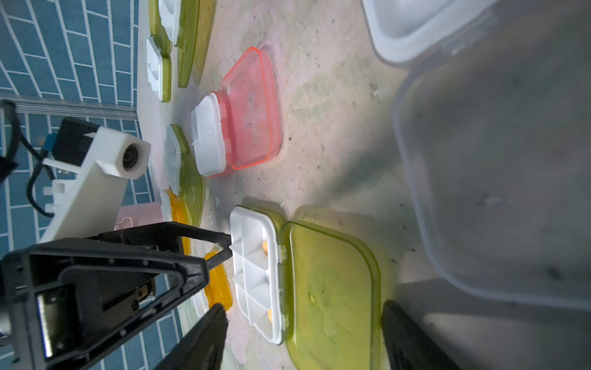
Give me the range from the camera to the surface at (299, 43).
Answer:
12cm
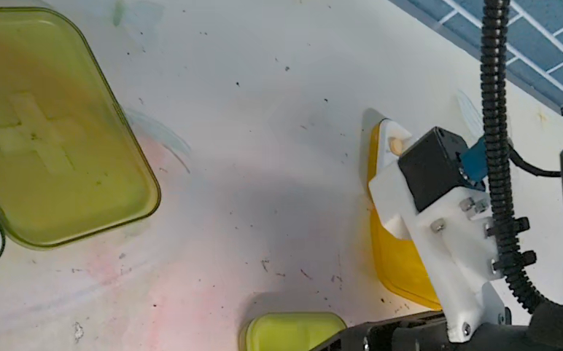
Give me the range from the camera to the surface at (394, 94).
Answer:
44cm
